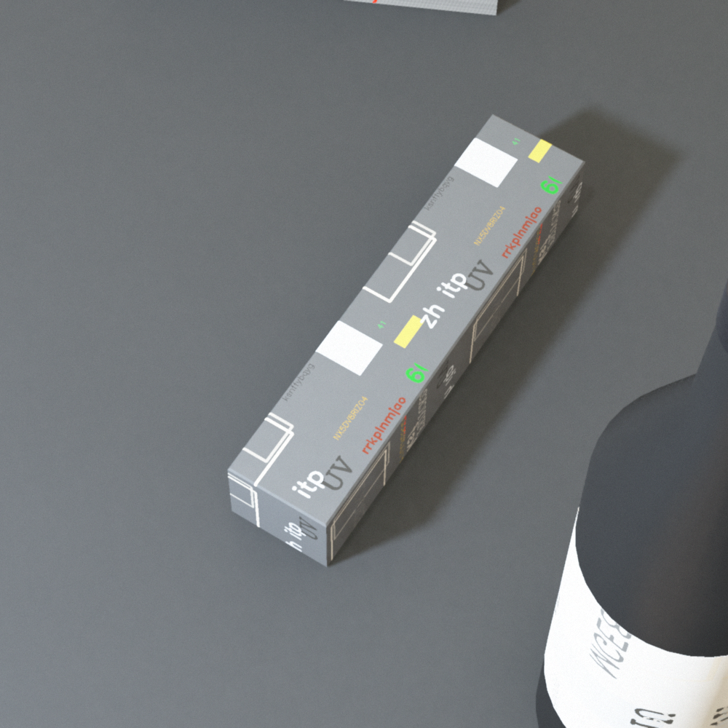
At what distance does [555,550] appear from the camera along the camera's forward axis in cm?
81.5

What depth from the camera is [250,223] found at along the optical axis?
2.909 ft

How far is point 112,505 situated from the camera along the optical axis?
2.697 feet

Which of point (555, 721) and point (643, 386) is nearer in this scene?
point (555, 721)

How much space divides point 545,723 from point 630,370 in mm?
162

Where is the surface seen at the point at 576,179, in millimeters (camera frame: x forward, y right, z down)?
(860, 87, -76)

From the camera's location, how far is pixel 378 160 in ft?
2.963

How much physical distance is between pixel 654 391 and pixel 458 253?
0.225 meters

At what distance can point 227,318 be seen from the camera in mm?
864

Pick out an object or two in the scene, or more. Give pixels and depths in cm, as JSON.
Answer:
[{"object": "box", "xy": [405, 341], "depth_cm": 81.6}]

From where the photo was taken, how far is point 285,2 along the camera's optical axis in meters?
0.944

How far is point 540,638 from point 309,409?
12.4cm

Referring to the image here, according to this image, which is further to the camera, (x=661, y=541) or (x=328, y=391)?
(x=328, y=391)

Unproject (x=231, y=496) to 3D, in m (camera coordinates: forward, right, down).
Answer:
(0.808, -0.051, 0.051)

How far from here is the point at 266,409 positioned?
84.4 cm

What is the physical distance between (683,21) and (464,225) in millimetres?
174

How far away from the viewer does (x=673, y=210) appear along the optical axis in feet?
2.926

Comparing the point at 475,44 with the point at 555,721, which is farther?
the point at 475,44
